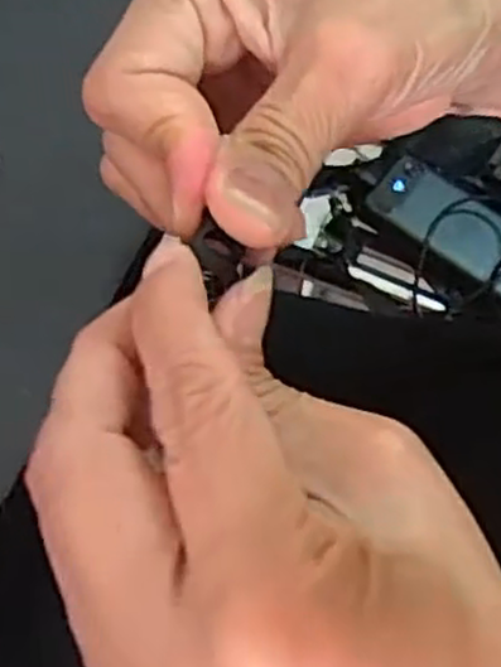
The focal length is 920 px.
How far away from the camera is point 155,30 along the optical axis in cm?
20.4

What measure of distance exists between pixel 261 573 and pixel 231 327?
60 mm

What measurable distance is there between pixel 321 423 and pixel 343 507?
0.69 inches

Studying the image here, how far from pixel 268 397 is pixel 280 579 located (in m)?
0.053

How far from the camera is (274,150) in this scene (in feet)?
0.662

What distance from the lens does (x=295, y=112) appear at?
20.0cm

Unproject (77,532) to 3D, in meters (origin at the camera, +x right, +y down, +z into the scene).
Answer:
(-0.030, 0.033, 0.165)

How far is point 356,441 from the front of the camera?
18.8 cm

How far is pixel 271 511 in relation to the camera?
0.156 meters

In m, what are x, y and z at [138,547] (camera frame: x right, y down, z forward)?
(-0.019, 0.035, 0.163)

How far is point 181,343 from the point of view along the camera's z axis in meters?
0.173

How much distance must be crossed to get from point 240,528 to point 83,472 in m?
0.033

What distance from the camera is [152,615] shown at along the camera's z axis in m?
0.158

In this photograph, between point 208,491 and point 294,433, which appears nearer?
point 208,491

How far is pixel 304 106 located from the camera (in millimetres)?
200

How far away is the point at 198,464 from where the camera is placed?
0.160m

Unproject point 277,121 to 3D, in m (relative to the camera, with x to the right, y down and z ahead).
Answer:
(0.006, -0.047, 0.202)

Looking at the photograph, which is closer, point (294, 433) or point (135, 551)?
point (135, 551)

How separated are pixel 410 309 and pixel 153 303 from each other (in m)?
0.580

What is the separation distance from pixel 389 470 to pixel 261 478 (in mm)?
34
